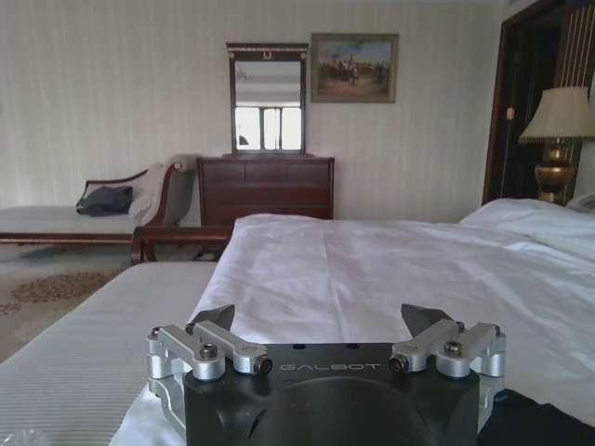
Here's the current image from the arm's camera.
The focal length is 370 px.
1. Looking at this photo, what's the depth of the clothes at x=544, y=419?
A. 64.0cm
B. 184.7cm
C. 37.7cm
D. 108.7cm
C
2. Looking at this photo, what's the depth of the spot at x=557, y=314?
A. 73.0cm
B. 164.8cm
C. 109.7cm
A
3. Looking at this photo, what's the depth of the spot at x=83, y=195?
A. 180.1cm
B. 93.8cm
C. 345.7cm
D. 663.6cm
C
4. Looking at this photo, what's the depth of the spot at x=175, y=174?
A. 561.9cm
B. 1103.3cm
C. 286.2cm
C
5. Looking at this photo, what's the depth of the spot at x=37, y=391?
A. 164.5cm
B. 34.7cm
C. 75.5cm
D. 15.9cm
C
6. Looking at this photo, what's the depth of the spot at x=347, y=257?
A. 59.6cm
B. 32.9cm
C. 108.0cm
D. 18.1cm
C
